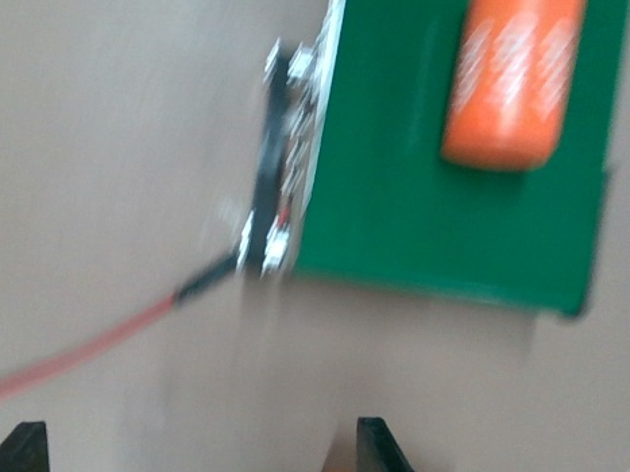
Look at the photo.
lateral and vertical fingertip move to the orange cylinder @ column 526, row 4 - 14 centimetres right; 16 centimetres up
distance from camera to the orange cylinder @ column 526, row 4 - 23 centimetres
